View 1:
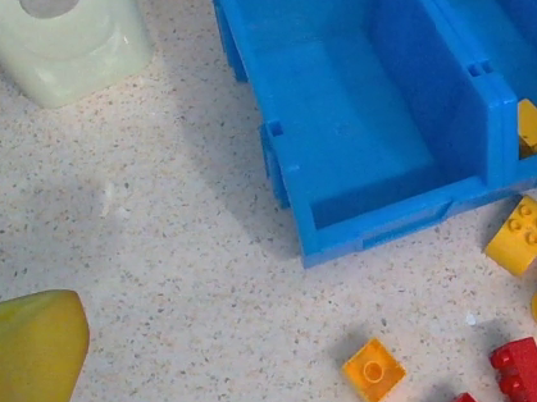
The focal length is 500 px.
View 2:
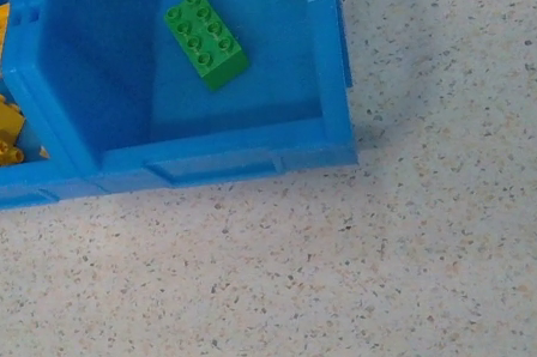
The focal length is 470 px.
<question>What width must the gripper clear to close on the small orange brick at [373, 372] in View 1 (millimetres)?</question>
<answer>32</answer>
